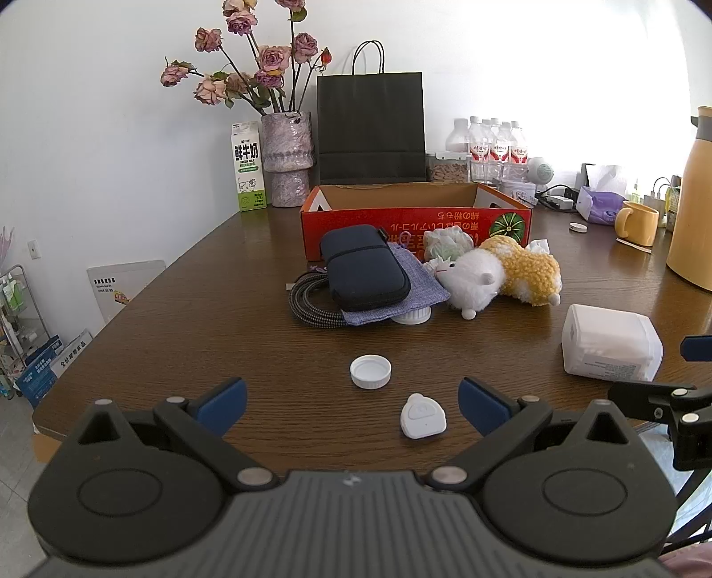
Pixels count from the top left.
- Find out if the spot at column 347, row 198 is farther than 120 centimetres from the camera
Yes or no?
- no
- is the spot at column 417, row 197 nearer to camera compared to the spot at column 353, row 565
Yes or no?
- no
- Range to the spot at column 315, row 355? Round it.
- 28 centimetres
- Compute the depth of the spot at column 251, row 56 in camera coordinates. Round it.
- 70 centimetres
